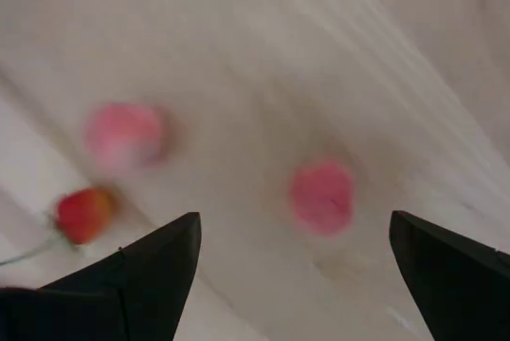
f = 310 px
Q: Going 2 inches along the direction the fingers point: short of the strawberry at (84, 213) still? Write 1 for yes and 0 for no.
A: 0
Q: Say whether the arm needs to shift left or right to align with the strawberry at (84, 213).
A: left
